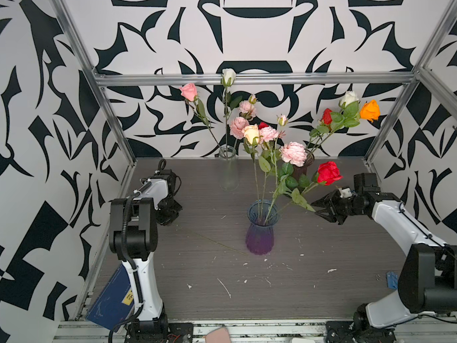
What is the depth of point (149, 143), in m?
1.22
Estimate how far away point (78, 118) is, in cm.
89.0
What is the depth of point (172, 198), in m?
0.86
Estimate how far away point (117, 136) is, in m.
1.14
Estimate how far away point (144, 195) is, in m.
0.62
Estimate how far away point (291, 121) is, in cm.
114.4
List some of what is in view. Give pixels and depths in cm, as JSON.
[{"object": "pink rose single stem", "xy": [198, 106], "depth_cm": 89.1}, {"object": "clear glass vase", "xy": [228, 165], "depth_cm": 104.7}]
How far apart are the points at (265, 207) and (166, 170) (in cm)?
37.4
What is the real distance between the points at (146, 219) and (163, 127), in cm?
69.0
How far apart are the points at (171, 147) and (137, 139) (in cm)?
16.2
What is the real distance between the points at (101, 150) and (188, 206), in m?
0.43
